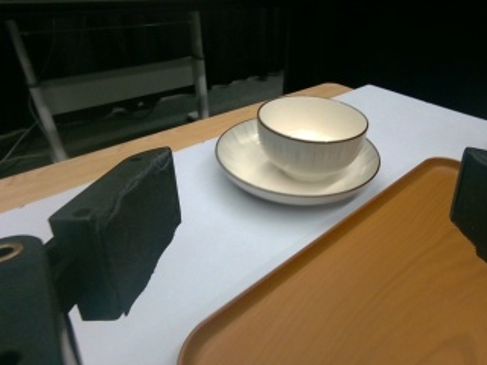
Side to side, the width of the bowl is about ten centimetres.
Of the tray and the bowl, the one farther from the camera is the bowl.
